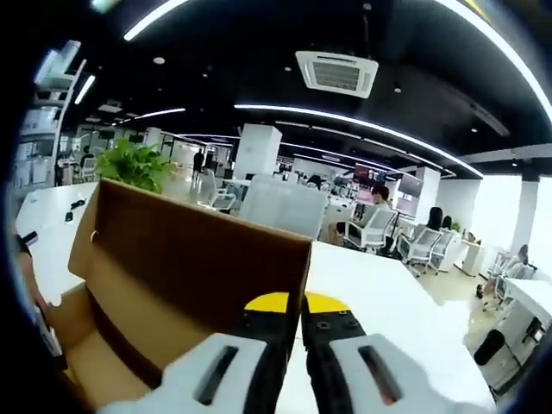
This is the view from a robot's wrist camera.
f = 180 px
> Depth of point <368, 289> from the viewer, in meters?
0.50
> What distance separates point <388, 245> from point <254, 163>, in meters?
3.87
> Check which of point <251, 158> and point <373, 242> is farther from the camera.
point <251, 158>
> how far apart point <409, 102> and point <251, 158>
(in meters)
4.07
